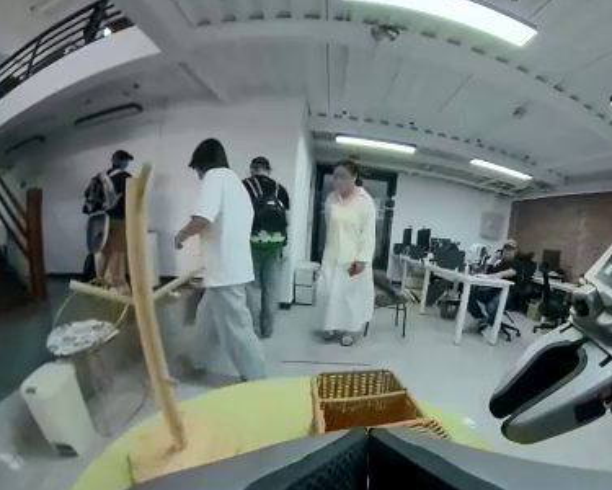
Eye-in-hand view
Does the spot at (418, 394) lie beyond 7 ft of the camera? Reply YES or NO.
NO
Does the spot at (206, 443) lie beyond 0.6 ft of the camera? Reply YES or NO.
YES
Does the spot at (270, 394) lie beyond 2 ft of the camera? Reply YES or NO.
NO
Does the spot at (281, 169) lie beyond 7 ft of the camera? Reply YES or NO.
YES
Does the spot at (506, 355) lie beyond 4 ft of the camera? Reply YES or NO.
YES
Does the spot at (283, 141) lie beyond 5.7 ft of the camera? Reply YES or NO.
YES
